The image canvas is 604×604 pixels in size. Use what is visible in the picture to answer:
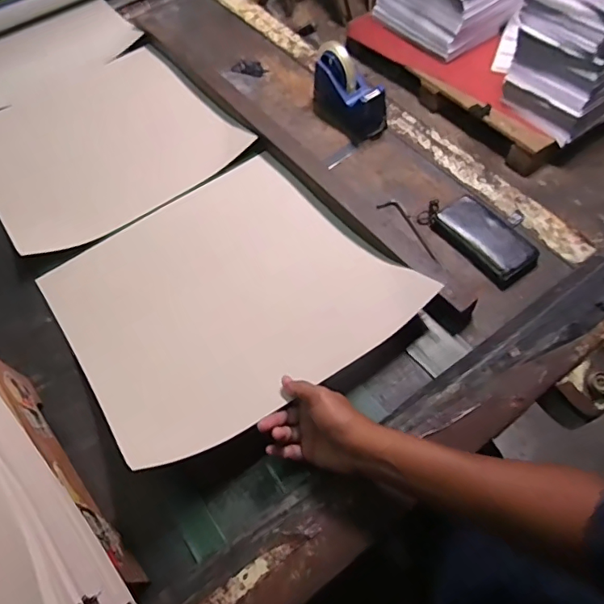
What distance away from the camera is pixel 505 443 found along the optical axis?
4.525 ft

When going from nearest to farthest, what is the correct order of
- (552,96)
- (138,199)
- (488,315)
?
(488,315) < (138,199) < (552,96)

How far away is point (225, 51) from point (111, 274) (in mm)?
635

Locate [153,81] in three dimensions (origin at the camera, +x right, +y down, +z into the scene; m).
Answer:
(-0.319, -0.473, 1.069)

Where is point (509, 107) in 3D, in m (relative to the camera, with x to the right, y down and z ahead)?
(0.830, -0.779, 1.992)

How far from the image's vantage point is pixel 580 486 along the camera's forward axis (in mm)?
450

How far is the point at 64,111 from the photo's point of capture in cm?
104.1

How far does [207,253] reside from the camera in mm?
819

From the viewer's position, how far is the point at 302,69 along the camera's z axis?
1056 mm

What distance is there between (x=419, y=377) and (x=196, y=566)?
355mm

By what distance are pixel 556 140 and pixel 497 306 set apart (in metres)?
1.494

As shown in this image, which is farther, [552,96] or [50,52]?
[552,96]

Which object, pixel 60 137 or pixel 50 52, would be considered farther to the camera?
pixel 50 52

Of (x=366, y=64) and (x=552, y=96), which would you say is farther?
(x=366, y=64)

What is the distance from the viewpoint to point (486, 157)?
212.8 centimetres

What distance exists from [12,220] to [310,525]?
2.309 feet

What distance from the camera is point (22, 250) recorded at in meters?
0.809

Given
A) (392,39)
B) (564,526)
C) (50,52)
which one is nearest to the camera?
(564,526)

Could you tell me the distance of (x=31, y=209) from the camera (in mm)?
871

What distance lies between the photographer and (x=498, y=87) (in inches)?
86.06

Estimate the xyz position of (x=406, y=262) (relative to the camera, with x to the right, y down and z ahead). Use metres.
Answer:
(0.153, -0.059, 0.729)

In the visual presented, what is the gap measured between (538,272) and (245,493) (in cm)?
52.4

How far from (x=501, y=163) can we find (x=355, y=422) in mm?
1868
